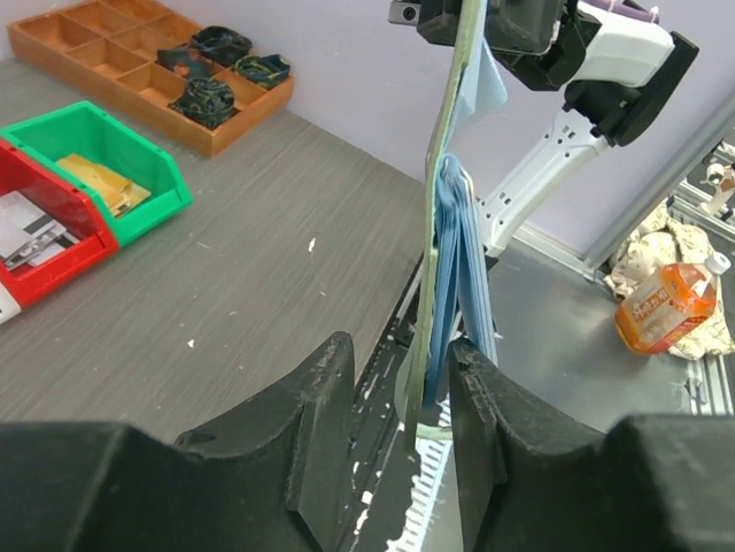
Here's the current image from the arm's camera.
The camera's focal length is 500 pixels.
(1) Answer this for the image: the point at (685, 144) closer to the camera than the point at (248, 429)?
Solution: no
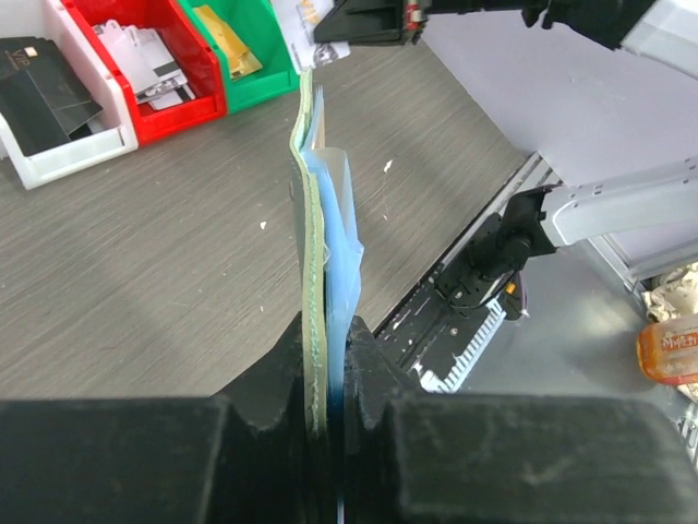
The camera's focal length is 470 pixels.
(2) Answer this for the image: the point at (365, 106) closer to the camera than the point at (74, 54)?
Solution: no
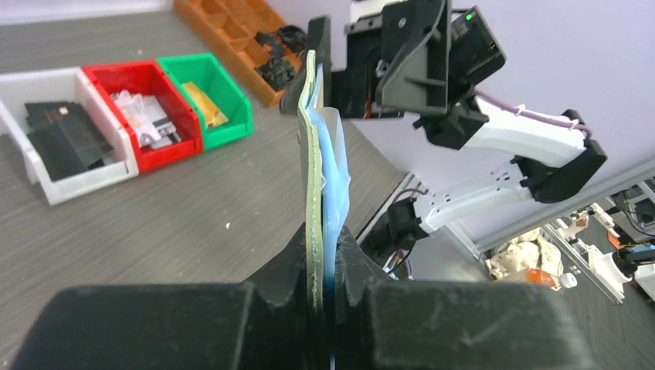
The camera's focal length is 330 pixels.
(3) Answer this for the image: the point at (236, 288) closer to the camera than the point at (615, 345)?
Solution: yes
